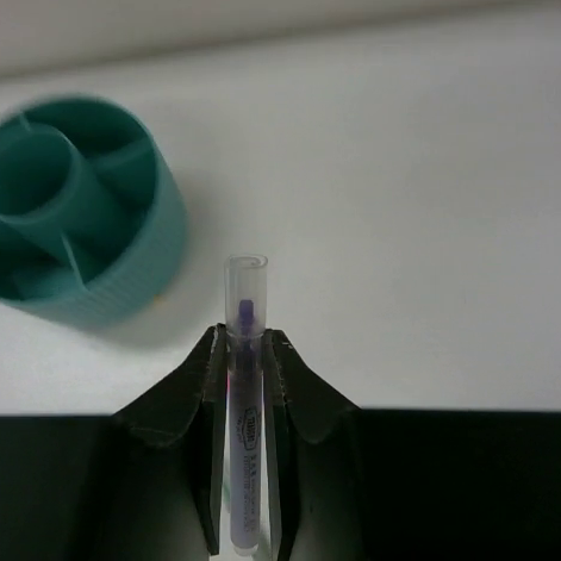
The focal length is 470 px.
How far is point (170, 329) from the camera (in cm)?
36.0
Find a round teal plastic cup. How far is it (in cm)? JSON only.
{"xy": [64, 210], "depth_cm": 27.4}
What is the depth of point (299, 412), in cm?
8.0
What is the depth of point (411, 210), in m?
0.369
